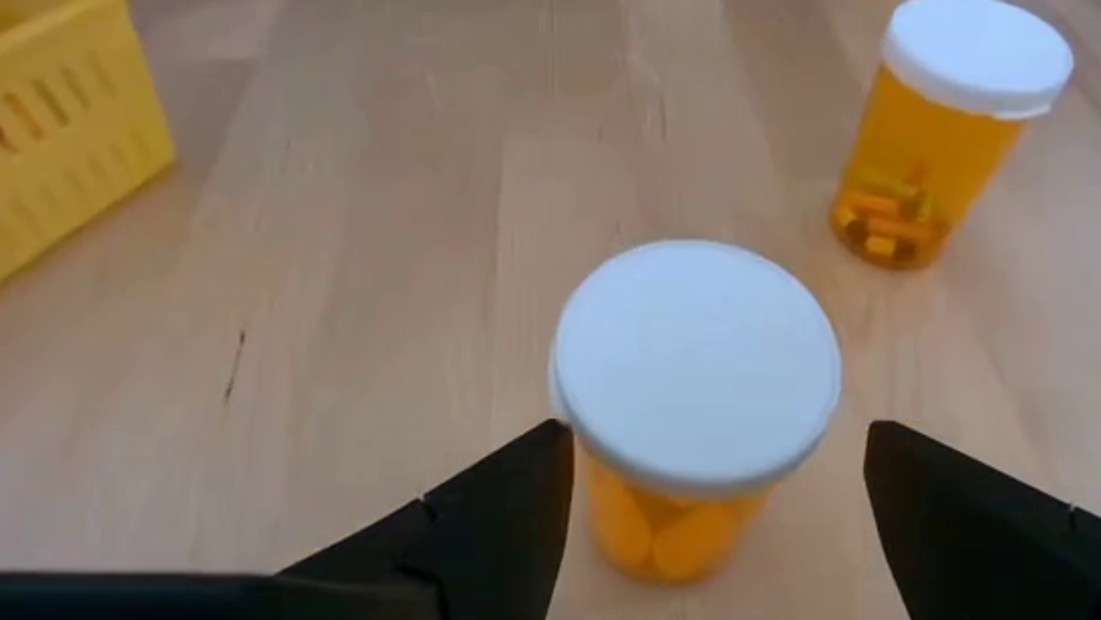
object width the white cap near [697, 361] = 4.3 cm.
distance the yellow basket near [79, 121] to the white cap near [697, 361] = 18.4 cm.
